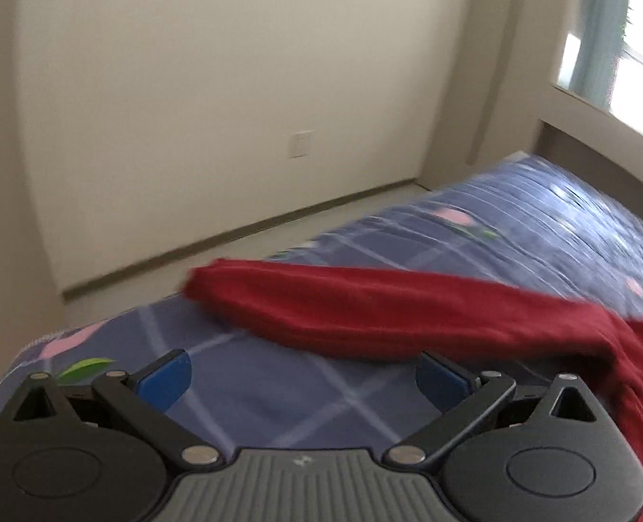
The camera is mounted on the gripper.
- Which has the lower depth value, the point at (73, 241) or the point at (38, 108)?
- The point at (38, 108).
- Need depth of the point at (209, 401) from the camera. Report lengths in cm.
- That's 16.0 cm.
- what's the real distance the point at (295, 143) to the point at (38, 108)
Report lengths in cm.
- It's about 83.3 cm.
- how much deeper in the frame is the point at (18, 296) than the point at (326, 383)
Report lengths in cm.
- 31.2 cm behind.
